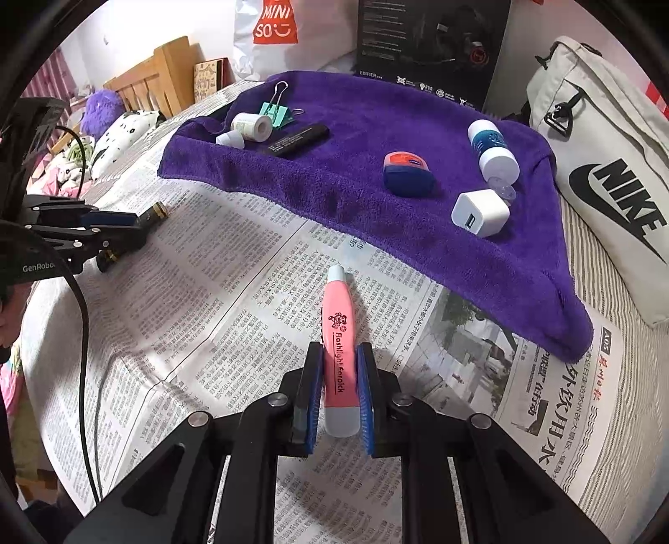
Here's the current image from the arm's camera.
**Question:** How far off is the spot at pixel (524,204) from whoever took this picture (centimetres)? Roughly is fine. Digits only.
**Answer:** 18

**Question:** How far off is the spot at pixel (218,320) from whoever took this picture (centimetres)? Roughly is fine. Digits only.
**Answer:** 13

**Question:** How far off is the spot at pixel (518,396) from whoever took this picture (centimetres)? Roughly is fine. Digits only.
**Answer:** 11

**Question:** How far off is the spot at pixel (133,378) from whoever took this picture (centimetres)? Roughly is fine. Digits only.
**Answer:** 11

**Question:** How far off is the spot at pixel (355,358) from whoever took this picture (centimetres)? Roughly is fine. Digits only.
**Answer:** 12

